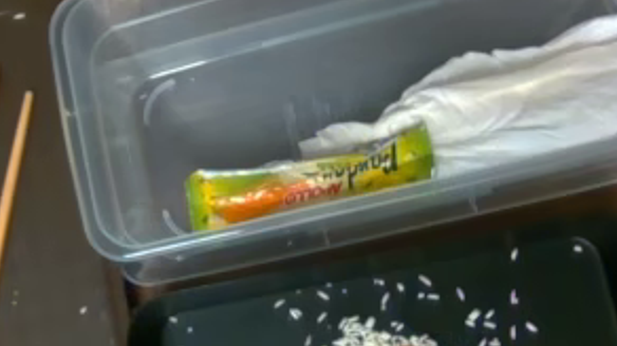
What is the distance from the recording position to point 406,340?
379 millimetres

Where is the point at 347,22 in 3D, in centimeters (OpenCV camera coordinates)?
(2.1, -8.8, 42.1)

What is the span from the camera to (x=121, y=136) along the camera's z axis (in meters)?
0.375

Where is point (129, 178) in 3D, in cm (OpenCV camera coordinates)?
(-9.8, 0.3, 36.8)

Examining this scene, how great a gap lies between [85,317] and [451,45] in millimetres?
265

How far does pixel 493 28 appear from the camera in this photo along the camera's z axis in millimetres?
419

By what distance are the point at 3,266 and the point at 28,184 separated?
52mm

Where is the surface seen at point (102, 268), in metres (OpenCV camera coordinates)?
(-0.122, 0.056, 0.391)

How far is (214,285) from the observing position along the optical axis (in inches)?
15.19

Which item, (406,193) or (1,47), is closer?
(406,193)

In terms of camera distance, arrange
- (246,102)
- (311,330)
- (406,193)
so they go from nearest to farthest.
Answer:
1. (406,193)
2. (311,330)
3. (246,102)

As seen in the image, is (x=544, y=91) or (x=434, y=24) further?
(x=434, y=24)

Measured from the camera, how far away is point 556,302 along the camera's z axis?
383 millimetres

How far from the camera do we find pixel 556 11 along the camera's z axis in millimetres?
420

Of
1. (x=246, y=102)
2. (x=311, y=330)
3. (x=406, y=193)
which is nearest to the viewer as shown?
(x=406, y=193)

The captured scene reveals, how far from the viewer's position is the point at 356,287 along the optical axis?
1.267ft

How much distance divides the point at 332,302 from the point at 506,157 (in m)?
0.122

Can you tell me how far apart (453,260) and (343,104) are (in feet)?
0.357

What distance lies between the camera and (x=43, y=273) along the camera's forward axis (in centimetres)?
39.0

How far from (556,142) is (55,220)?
28.5 cm

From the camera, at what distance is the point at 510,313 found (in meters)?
0.382

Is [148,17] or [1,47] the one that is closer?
[148,17]

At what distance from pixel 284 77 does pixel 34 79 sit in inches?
6.12
